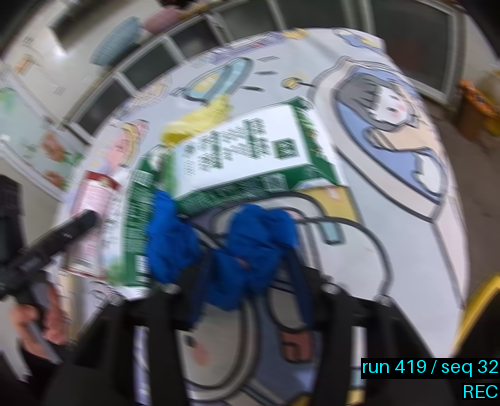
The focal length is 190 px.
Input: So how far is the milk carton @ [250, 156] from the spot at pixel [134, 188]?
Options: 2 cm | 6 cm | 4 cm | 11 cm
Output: 11 cm
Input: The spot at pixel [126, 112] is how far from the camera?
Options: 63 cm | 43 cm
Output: 43 cm
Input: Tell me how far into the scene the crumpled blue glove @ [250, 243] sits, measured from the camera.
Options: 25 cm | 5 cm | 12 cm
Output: 12 cm
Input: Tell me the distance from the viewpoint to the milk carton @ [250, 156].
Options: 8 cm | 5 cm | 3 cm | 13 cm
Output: 13 cm
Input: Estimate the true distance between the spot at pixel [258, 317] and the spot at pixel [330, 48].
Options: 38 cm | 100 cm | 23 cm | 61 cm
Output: 38 cm
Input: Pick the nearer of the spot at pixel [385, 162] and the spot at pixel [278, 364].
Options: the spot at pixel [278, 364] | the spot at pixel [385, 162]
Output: the spot at pixel [278, 364]
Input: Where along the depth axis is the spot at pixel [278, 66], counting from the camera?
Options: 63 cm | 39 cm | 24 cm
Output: 24 cm
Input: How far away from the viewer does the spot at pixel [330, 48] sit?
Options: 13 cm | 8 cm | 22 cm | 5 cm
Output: 22 cm
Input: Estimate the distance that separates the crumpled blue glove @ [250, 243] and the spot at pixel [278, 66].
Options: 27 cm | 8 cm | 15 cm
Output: 27 cm
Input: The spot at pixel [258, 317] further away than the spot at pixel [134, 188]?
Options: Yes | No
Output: No
